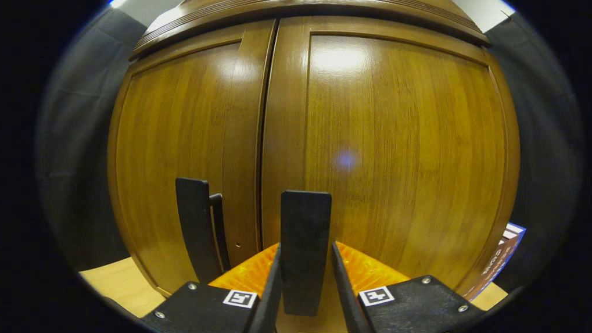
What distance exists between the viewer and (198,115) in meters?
0.138

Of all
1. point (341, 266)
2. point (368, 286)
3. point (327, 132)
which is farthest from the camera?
point (327, 132)

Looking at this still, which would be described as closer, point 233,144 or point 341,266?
point 341,266

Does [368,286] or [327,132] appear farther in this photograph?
[327,132]

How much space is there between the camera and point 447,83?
106 millimetres

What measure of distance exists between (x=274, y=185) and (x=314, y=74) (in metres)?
0.097

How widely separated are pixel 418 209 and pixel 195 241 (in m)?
0.168

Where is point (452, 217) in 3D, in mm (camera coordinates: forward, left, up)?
(112, -136, -53)

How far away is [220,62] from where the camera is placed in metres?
0.134

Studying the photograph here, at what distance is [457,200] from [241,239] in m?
0.186

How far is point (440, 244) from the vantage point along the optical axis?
11.5 centimetres

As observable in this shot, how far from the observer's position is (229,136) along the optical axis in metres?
0.132

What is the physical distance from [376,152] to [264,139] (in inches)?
3.14

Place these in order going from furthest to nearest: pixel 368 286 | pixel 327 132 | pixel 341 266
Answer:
pixel 327 132, pixel 341 266, pixel 368 286

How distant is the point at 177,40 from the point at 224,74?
117 millimetres

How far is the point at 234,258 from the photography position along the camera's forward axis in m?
0.136

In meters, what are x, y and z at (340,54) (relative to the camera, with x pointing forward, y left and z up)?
(0.118, -0.034, 0.099)

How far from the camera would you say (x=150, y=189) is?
5.96 inches

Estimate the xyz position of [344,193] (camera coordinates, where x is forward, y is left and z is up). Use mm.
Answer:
(126, -34, -22)

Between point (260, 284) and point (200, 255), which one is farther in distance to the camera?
point (200, 255)

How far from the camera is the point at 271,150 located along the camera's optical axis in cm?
12.8

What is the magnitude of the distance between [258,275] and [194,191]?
0.071 metres

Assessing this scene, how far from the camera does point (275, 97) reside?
12.5cm
